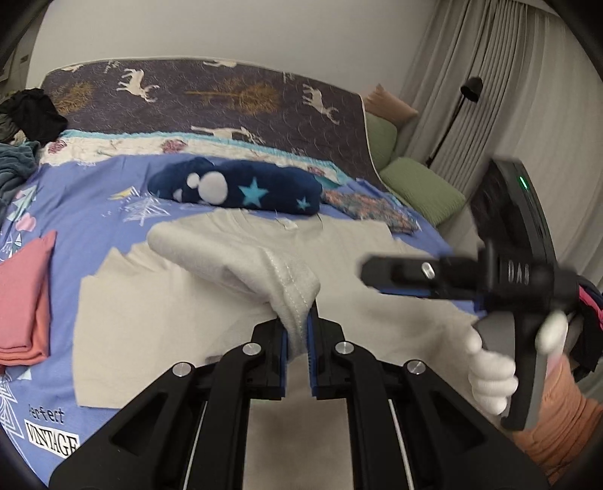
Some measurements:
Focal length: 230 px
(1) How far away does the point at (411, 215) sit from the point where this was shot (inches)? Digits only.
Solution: 29.7
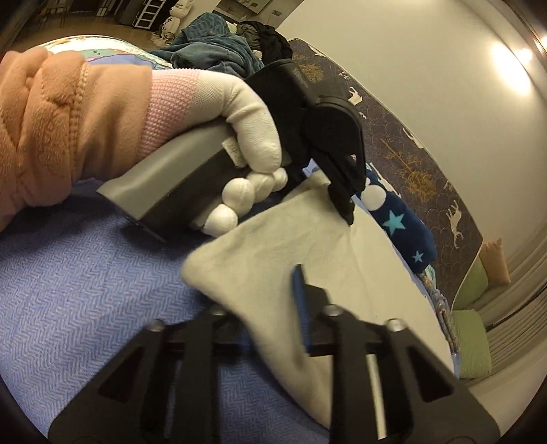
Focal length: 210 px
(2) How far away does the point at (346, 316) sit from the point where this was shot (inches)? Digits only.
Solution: 2.8
